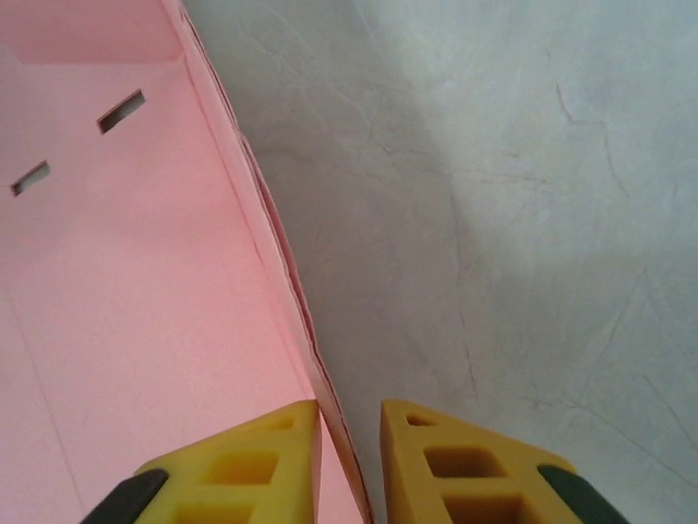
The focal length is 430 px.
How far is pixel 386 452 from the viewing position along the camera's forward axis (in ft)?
0.274

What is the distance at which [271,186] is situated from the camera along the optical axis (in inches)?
4.98

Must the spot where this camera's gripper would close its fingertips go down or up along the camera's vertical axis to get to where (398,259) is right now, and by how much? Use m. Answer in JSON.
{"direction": "up", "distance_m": 0.036}

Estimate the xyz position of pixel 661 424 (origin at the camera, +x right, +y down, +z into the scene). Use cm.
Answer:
(7.6, 3.9, 10.2)

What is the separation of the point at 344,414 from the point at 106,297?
0.288 feet

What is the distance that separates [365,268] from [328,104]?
0.048 metres

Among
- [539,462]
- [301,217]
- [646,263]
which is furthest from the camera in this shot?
[301,217]

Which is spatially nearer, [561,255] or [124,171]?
[561,255]

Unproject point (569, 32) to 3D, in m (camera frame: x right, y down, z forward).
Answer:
(0.056, -0.057, 0.105)

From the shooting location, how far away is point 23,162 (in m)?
0.148

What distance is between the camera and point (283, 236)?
127 millimetres

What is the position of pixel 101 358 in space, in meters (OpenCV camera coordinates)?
(-0.082, 0.032, 0.143)

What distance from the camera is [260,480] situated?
0.072 m

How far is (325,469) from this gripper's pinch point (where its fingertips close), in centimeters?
3.9

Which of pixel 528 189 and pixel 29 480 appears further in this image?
pixel 29 480

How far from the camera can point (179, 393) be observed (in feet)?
0.446

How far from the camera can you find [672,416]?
0.101 metres

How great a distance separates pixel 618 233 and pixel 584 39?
0.159 ft

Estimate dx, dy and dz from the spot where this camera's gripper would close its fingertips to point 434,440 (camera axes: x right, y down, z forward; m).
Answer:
(0.014, -0.005, -0.021)

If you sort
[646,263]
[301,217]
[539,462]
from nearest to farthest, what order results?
[539,462], [646,263], [301,217]

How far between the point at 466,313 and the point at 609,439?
46mm

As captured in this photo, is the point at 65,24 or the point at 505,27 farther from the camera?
the point at 65,24

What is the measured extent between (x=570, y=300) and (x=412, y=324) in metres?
0.040

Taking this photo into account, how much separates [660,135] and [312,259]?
0.092m

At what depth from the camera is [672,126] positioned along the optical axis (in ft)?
0.329

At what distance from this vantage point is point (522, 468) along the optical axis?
0.062 m

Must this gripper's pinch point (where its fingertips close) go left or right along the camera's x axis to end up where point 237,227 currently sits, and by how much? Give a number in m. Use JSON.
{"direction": "left", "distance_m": 0.034}
